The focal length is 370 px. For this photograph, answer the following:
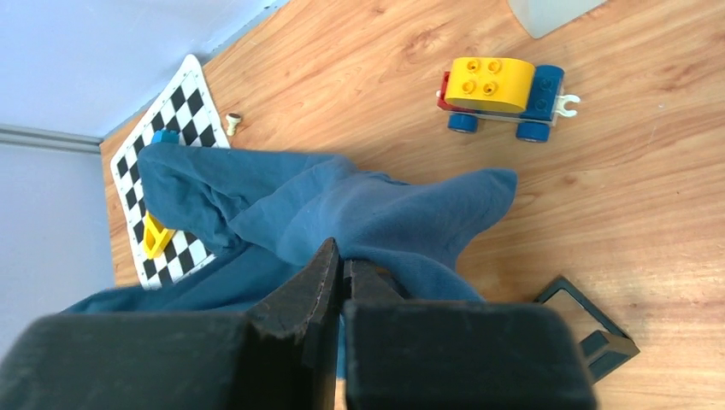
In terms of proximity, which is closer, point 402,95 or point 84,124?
point 402,95

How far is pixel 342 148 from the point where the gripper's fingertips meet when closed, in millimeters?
309

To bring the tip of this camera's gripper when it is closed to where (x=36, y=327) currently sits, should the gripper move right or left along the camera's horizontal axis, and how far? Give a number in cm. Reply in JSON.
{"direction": "left", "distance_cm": 2.4}

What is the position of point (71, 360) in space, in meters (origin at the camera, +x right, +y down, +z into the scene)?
(-0.025, 0.014, 0.032)

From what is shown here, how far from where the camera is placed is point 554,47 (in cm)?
32.3

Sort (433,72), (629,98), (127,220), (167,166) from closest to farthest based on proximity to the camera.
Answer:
(629,98) → (433,72) → (167,166) → (127,220)

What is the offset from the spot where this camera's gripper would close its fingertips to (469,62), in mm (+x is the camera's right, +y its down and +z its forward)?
(90, -124, 128)

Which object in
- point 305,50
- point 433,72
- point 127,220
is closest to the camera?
point 433,72

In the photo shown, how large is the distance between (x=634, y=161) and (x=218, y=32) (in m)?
0.56

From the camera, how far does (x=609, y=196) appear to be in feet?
0.98

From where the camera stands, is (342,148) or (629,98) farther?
(342,148)

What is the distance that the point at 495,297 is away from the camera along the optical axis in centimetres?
34.6

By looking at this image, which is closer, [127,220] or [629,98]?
[629,98]

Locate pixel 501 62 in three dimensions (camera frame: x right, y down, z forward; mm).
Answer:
(104, -102, 265)

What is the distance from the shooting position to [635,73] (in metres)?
0.29

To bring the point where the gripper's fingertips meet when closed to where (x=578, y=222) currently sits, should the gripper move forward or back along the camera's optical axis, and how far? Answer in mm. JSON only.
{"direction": "forward", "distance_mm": 161}

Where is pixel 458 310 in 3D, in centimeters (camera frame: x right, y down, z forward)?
(0.9, 1.0, 3.4)

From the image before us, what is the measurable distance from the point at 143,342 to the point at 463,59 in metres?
0.30

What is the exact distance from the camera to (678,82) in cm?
27.7

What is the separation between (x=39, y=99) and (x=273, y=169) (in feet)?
1.63

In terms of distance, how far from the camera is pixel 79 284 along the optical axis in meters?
0.74

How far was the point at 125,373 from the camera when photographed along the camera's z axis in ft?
0.10

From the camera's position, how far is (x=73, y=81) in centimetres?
60.7

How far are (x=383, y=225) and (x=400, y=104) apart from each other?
28.3 centimetres

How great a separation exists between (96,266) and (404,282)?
2.833ft

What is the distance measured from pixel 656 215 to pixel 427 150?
0.20 metres

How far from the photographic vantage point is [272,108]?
51.2cm
